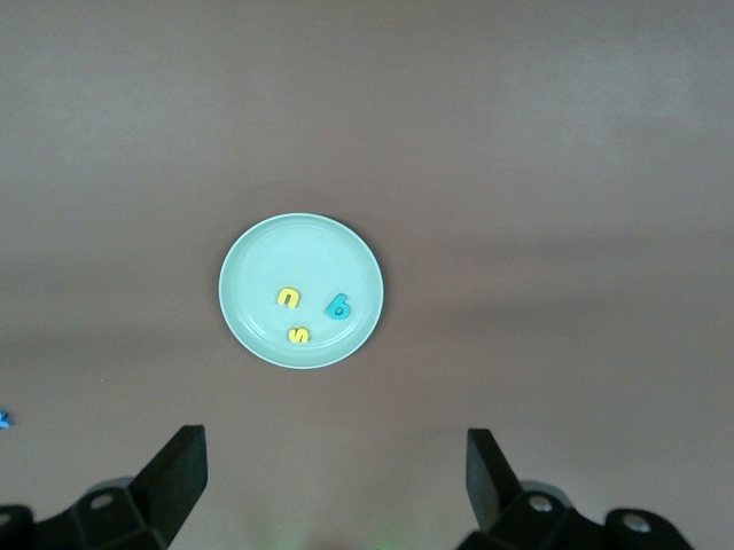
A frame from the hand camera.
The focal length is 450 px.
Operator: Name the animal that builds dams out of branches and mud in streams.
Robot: The beaver builds dams out of branches and mud.
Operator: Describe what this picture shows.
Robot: A round turquoise plate holding two small yellow pieces and a blue one shaped like characters sits on a plain greyish surface, with a bit of a blue object at the left edge and black gripper fingers at the bottom.
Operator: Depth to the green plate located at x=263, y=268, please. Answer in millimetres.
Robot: Somewhere near 549 millimetres.
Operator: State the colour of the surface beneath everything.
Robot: The surface is a brownish grey.
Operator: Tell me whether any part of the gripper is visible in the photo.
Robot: Yes, two black gripper fingers can be seen along the bottom edge.
